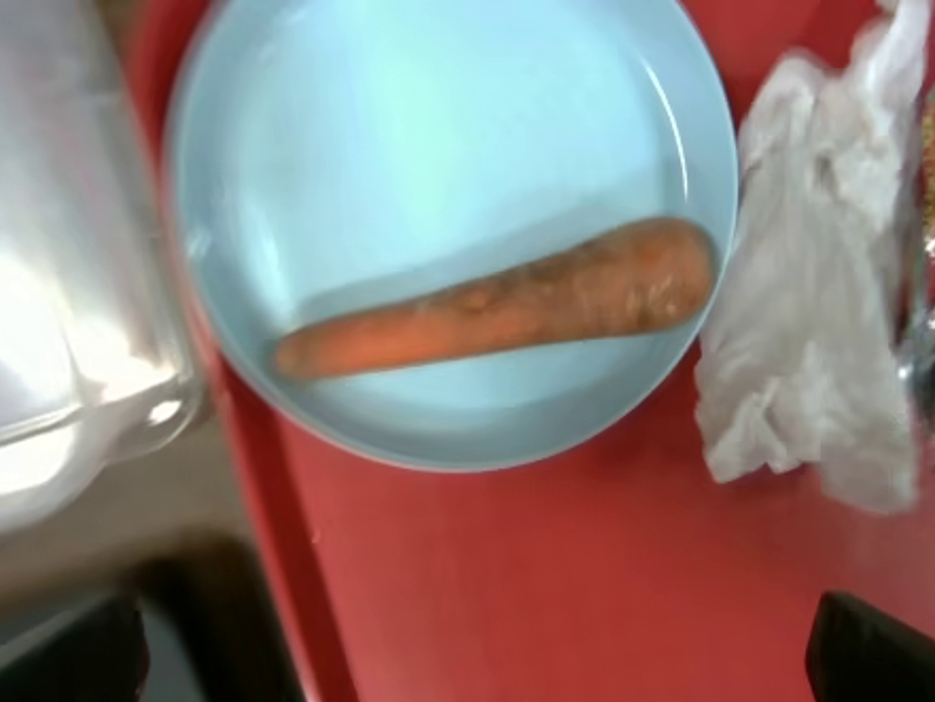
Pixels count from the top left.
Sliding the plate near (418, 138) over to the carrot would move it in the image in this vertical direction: down.
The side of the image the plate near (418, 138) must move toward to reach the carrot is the right.
